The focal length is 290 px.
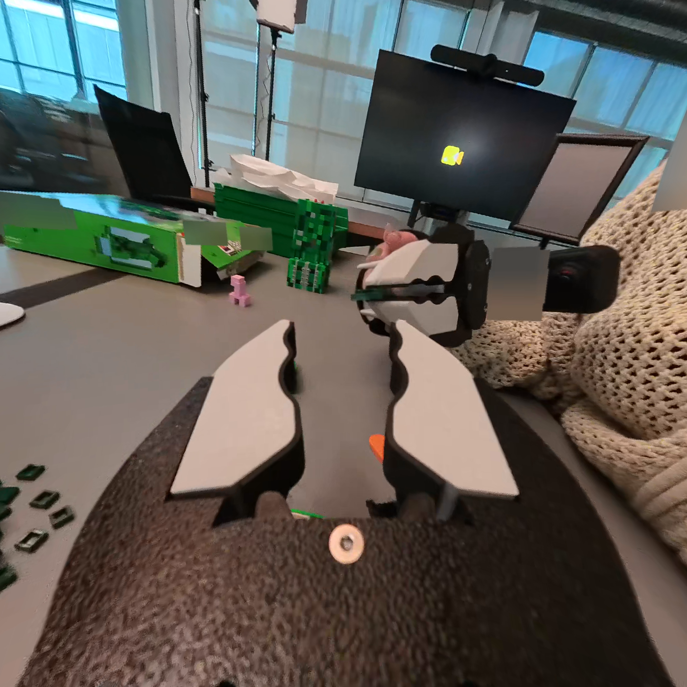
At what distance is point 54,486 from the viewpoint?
0.507 feet

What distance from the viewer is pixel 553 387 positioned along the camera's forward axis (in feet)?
1.089

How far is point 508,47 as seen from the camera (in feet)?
9.965

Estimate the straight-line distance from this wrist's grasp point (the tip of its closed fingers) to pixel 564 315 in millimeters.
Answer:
286

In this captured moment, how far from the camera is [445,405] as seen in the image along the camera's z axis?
0.270 feet

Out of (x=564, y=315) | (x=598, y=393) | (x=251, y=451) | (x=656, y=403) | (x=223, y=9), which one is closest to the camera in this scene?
(x=251, y=451)

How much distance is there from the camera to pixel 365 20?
3.216 m

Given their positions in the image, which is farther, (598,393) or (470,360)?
(470,360)

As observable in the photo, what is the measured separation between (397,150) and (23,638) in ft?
10.211

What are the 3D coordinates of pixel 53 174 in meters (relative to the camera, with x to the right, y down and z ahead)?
(-2.644, -1.546, 2.631)

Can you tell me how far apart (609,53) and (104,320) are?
210.58 inches

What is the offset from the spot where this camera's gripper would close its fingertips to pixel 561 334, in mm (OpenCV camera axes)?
(233, 0, 164)

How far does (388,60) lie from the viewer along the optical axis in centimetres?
229.2

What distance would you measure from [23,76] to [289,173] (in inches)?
219.12

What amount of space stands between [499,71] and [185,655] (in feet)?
10.839

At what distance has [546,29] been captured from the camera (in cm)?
305.4

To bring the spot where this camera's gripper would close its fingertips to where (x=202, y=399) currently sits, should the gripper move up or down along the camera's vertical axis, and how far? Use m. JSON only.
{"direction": "down", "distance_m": 0.025}

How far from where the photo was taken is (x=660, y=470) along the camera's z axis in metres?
0.183

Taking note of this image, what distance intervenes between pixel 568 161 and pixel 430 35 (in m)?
3.676

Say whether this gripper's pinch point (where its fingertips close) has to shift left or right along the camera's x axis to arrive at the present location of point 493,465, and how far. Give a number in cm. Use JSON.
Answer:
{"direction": "right", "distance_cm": 3.4}

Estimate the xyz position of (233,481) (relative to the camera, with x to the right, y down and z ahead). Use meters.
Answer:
(-0.024, 0.030, 0.063)

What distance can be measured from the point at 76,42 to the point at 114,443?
5608mm

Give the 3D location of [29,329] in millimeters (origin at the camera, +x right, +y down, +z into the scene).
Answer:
(-293, -14, 269)

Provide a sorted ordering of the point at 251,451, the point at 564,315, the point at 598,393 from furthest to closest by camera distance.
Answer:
the point at 564,315 > the point at 598,393 > the point at 251,451

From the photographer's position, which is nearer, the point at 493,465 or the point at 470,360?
the point at 493,465

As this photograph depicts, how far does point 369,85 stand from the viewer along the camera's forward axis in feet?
11.336

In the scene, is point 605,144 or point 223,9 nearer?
point 605,144
